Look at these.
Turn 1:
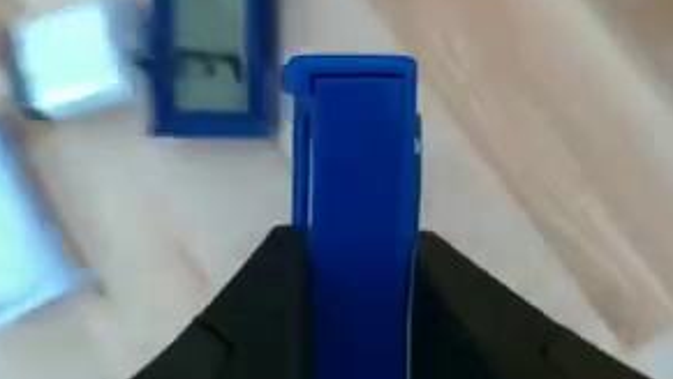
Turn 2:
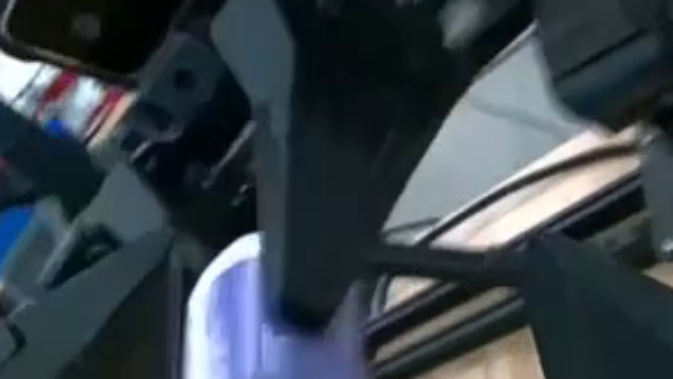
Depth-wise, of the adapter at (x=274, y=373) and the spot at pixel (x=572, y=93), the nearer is the adapter at (x=274, y=373).
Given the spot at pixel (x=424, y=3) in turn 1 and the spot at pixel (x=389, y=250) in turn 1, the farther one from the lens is the spot at pixel (x=424, y=3) in turn 1.
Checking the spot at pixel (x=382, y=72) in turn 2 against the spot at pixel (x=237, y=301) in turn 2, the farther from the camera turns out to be the spot at pixel (x=382, y=72) in turn 2.
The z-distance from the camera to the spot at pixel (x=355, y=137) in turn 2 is 15.8 cm.
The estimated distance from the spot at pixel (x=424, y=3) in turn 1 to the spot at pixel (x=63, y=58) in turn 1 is 9.8 cm.
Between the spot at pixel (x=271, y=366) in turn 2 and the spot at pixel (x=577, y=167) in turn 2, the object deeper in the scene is the spot at pixel (x=577, y=167) in turn 2.
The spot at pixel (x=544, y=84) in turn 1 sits 19.6 cm from the camera.
